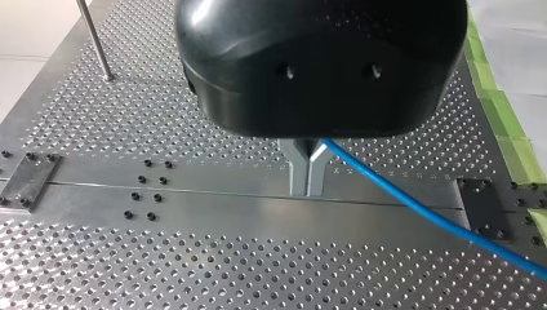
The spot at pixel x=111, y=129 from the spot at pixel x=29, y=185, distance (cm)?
14.0 cm
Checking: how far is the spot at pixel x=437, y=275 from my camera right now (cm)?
47.2 cm
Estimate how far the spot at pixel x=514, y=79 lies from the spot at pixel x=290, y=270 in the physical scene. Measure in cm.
57.3 cm
